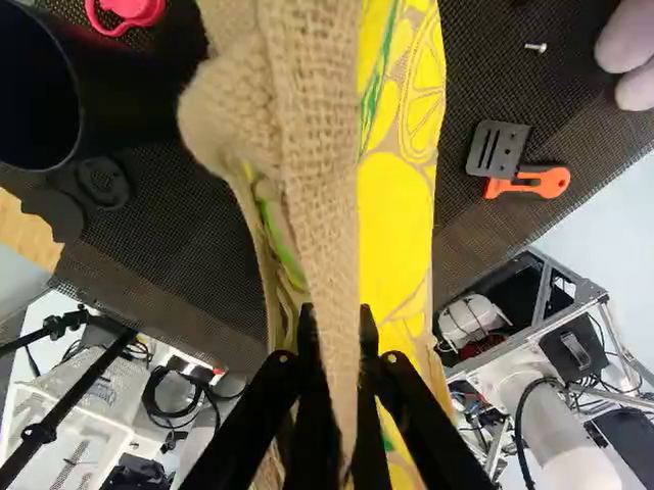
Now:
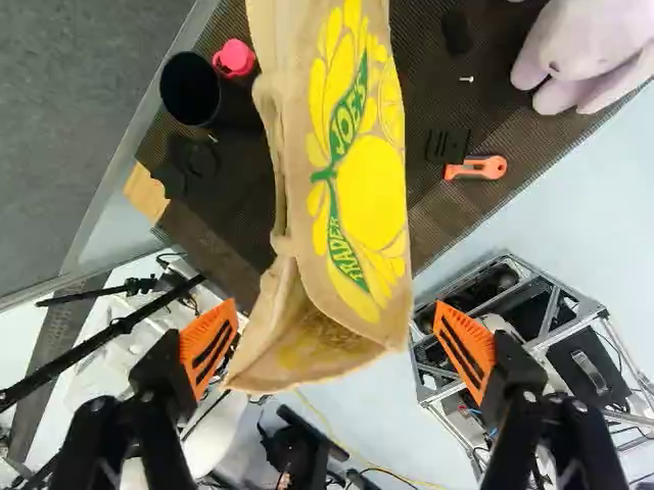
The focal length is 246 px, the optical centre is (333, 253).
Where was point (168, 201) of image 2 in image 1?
[61, 245]
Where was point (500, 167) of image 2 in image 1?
[560, 183]
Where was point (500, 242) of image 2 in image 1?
hidden
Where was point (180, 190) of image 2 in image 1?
[78, 229]
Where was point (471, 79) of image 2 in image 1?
[543, 47]
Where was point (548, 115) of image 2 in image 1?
[632, 112]
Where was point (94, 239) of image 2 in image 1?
out of view
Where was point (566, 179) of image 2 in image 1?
hidden
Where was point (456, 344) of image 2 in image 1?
moved
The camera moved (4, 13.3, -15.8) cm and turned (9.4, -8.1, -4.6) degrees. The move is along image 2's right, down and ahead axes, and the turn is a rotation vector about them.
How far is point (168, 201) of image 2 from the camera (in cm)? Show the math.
Match in image 1: (61, 245)
Lens distortion: small
Corrected for the turn = (61, 245) rotated by (-9.4, 8.1, 4.6) degrees = (128, 266)
Disparity in y = 266 - 201 = 65 px
Pixels from centre = 266 - 253 = 13 px
Depth = (focal length * move down - pixels from centre * move ahead) / disparity = (246 * 13.3 - 13 * (-15.8)) / 65 = (3271.8 - (-205.4)) / 65 = 3477.2 / 65 = 53.5 cm
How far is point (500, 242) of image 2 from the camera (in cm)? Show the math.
Match in image 1: hidden, so can't triangulate
Depth by eye ≈ 105.4 cm
